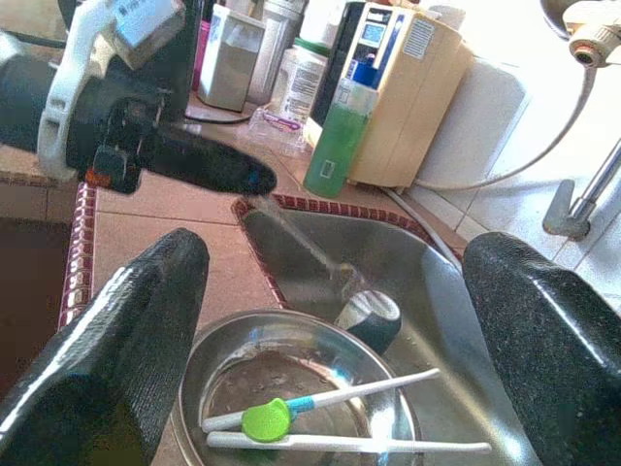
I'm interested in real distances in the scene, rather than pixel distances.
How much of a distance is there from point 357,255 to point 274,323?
384 mm

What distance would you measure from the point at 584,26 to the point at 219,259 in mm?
380

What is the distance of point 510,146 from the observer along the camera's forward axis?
0.60 m

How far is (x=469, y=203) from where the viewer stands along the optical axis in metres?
0.66

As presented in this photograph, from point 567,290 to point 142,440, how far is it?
7.7 cm

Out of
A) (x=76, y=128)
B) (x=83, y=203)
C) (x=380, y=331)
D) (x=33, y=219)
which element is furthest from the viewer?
(x=33, y=219)

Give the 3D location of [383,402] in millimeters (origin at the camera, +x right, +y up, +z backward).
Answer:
(48, -112, -249)

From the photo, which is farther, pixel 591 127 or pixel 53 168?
pixel 591 127

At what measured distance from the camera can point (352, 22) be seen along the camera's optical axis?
696mm

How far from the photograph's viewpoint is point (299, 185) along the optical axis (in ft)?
2.01

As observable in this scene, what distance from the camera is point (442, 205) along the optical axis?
2.296 feet

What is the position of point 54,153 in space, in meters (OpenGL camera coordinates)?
(-0.123, 0.036, -0.187)

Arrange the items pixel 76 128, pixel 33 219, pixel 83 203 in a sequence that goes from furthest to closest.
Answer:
pixel 33 219 → pixel 83 203 → pixel 76 128

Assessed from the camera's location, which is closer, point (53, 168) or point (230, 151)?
point (53, 168)

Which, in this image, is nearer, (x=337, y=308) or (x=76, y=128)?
(x=76, y=128)

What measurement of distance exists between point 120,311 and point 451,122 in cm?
72.4

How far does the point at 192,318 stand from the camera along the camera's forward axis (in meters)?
0.09

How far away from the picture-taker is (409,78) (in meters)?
0.60

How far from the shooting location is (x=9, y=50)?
0.595 feet

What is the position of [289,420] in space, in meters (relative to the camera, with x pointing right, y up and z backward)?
(-0.011, -0.108, -0.217)

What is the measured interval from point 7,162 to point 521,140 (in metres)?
0.78

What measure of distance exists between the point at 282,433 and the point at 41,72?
0.715 feet

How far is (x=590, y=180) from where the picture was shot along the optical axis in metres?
0.50
